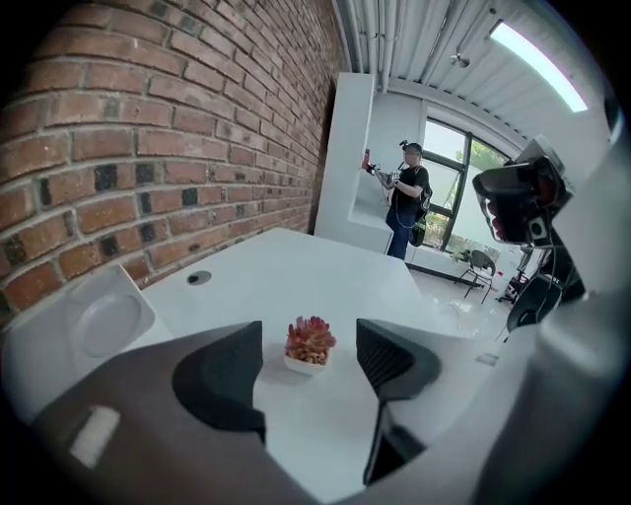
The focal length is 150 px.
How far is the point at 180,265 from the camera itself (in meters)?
0.30

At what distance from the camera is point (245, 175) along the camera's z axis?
1.408ft

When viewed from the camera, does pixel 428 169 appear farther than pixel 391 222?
Yes

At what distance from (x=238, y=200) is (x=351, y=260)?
0.43 metres

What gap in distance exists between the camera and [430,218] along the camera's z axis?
219.7 centimetres

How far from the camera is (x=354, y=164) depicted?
94.2 cm

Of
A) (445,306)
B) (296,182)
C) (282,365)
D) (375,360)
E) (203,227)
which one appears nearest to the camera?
(375,360)

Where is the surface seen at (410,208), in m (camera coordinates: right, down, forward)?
(0.879, -0.384, 1.177)

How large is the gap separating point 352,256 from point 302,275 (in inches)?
9.42

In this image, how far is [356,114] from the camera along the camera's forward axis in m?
0.80

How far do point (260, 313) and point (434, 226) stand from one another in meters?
3.04

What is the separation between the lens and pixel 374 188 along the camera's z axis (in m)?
1.96

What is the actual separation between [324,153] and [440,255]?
2.48 meters

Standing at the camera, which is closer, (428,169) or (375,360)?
(375,360)

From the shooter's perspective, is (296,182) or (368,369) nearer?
(368,369)

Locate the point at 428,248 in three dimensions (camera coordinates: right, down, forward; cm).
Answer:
(204.0, -5.3, 225.4)

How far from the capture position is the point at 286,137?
1.862ft

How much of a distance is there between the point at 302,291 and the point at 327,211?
90.2cm

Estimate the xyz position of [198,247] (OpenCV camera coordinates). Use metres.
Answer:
(-0.306, -0.011, 0.342)

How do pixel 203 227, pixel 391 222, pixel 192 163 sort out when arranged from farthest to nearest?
pixel 391 222 → pixel 203 227 → pixel 192 163

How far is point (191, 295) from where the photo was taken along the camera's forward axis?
24.2 cm

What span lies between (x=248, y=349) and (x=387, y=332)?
0.07m

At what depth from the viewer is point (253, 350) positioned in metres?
0.07
